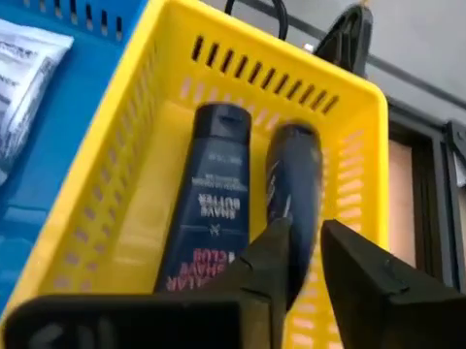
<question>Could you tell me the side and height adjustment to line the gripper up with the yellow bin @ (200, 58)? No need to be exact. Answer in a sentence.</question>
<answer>Depth aside, aligning with the yellow bin @ (200, 58) needs a move of 4 cm to the left and 6 cm up.</answer>
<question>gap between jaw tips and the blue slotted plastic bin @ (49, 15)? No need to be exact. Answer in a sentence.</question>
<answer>The gap between the jaw tips and the blue slotted plastic bin @ (49, 15) is about 17 cm.</answer>
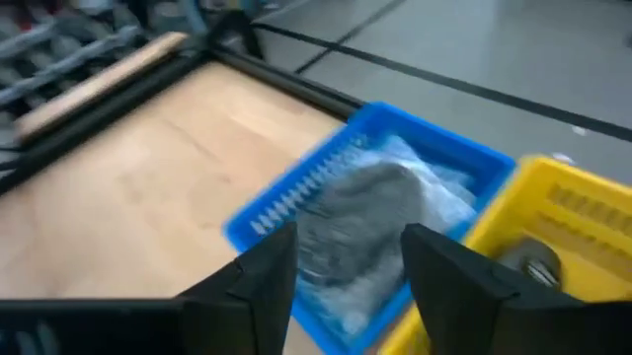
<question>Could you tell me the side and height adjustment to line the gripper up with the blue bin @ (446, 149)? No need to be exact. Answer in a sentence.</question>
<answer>Depth aside, aligning with the blue bin @ (446, 149) needs a move of 7 cm to the right and 0 cm up.</answer>
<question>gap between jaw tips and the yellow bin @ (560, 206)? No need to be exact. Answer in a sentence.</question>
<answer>The gap between the jaw tips and the yellow bin @ (560, 206) is about 14 cm.</answer>
